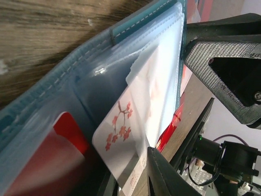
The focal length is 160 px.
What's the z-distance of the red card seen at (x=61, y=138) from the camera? Maybe 2.2 inches.
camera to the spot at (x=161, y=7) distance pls About 3.0 inches.
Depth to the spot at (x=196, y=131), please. The camera is 17.8 inches from the spot at (x=196, y=131).
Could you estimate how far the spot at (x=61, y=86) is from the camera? Approximately 2.0 inches.
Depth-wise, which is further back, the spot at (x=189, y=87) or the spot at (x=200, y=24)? The spot at (x=189, y=87), by depth.
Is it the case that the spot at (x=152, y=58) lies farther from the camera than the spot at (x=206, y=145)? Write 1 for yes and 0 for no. 0
